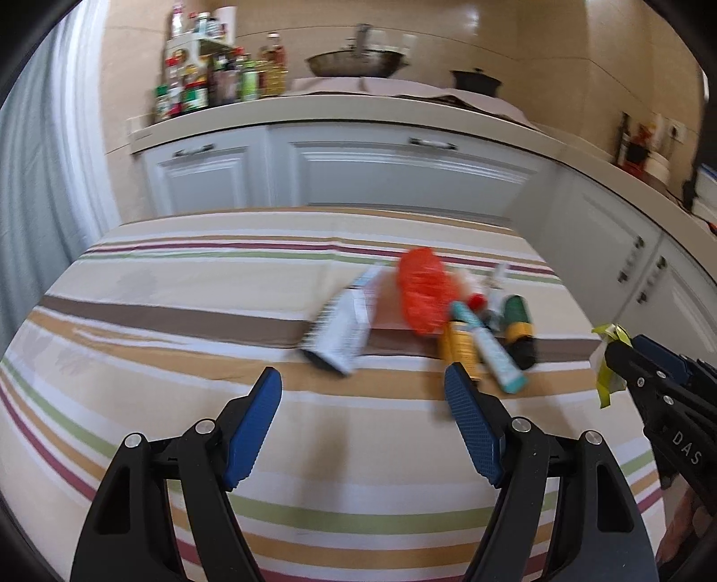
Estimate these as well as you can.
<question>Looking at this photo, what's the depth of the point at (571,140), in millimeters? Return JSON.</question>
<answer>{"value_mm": 589}</answer>
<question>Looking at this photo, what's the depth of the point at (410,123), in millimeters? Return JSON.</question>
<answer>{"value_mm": 524}</answer>
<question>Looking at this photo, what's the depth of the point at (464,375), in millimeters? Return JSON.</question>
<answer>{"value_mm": 103}</answer>
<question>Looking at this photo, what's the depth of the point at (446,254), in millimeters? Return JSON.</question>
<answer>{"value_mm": 309}</answer>
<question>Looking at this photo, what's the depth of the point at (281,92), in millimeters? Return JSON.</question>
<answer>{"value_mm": 689}</answer>
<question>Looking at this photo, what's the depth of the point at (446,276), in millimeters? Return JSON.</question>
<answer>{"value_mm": 210}</answer>
